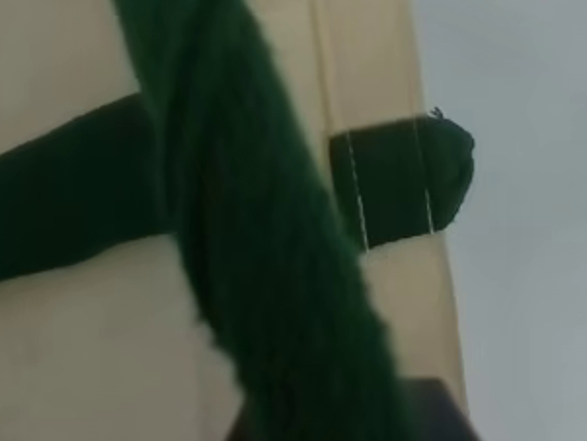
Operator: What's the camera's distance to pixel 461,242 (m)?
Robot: Around 0.494 meters
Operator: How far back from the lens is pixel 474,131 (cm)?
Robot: Around 50.5 centimeters
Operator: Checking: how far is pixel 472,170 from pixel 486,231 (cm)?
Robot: Around 2.6 centimeters
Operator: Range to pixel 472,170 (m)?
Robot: Around 0.497 meters
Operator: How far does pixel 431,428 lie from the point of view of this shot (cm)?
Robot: Around 10.9 centimeters
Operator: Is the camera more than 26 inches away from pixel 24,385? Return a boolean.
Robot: False
